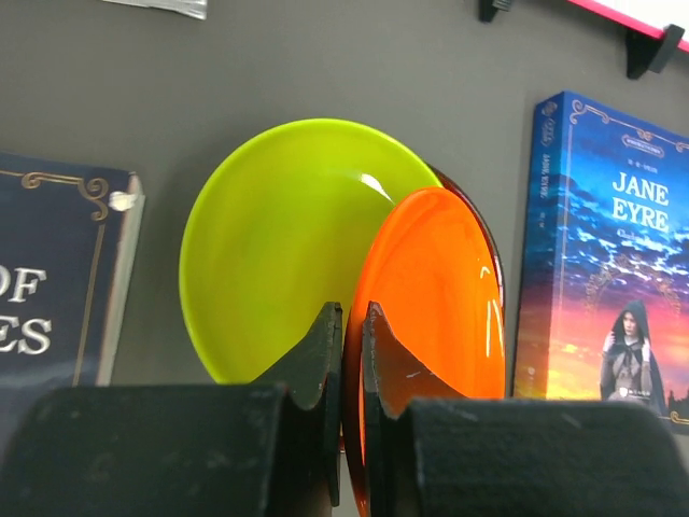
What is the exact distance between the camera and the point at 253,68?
0.23 meters

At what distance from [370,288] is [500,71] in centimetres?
23.0

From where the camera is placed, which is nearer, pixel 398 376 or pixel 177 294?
pixel 398 376

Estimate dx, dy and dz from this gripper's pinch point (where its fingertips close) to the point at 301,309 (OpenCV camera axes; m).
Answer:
(-0.026, 0.007, 0.070)

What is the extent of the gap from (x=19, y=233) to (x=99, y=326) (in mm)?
48

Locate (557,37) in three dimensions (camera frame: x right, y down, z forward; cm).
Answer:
(15.4, -16.5, 30.9)

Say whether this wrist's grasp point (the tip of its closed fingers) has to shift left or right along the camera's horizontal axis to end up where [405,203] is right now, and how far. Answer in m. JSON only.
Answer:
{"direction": "right", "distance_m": 0.019}

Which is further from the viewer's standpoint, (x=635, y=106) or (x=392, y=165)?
(x=635, y=106)

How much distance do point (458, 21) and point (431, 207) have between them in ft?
0.58

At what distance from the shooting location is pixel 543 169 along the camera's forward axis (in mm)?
276

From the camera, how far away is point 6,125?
18.8cm

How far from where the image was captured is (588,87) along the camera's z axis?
315mm

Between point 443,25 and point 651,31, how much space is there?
6.45 inches

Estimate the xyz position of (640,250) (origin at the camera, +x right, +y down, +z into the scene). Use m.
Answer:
(0.194, -0.006, 0.279)

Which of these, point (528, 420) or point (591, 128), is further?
point (591, 128)

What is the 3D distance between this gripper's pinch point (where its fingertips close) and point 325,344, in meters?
0.05

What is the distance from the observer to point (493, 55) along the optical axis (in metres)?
0.29

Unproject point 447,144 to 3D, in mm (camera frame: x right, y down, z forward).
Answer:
(62, -73, 267)

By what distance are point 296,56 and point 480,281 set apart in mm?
162

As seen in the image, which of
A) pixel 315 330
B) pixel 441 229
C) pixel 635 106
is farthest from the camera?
pixel 635 106

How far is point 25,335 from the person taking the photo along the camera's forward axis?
0.526ft

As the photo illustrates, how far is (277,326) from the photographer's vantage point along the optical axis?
214mm

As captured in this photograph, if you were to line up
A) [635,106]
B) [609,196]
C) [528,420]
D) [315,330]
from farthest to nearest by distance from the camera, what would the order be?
1. [635,106]
2. [609,196]
3. [315,330]
4. [528,420]

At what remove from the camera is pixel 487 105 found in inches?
11.06

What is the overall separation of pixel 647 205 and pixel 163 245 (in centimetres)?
30.8

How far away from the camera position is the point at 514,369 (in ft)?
0.87

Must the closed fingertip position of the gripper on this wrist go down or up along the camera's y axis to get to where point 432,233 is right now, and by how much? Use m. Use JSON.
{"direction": "up", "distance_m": 0.031}
